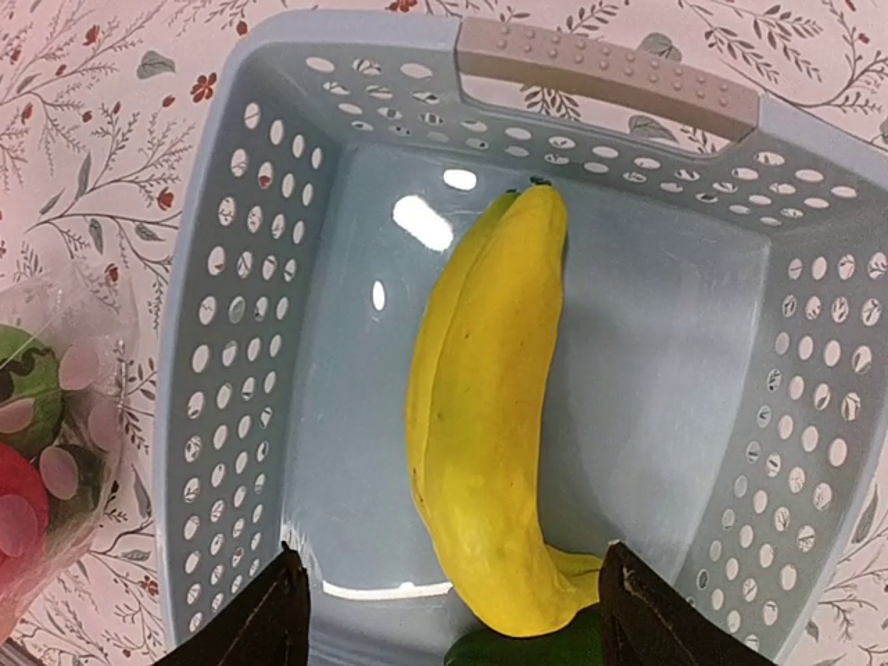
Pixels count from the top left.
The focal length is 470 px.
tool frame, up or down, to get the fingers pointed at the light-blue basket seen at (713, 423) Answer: down
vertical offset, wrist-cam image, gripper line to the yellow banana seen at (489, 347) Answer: up: 29 mm
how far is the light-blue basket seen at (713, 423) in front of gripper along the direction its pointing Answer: 82 mm
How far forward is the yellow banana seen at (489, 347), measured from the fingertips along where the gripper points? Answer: 51 mm
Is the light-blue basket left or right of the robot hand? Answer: right
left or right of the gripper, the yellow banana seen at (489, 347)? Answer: right
